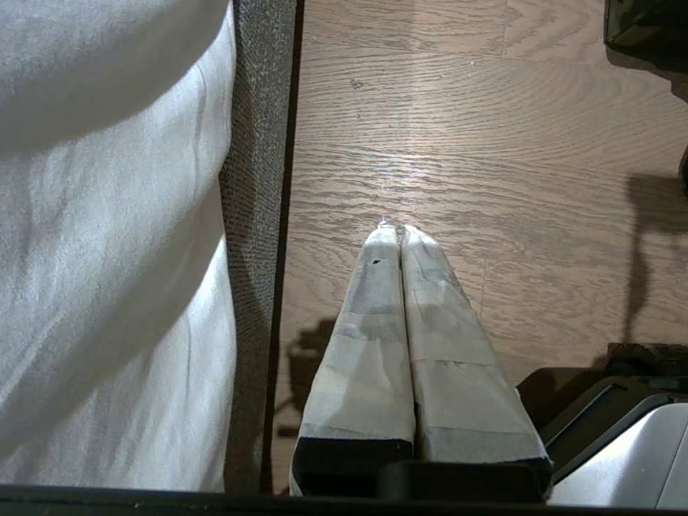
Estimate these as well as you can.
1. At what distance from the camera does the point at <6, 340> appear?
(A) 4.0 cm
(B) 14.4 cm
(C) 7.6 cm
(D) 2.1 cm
B
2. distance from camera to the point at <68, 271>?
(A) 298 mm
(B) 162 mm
B
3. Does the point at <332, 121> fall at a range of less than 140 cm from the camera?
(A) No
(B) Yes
B
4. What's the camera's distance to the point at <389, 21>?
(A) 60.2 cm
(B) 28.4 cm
A
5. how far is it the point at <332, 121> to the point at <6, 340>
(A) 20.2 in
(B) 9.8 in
A
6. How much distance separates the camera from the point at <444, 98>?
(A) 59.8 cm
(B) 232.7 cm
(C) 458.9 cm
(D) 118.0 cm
A
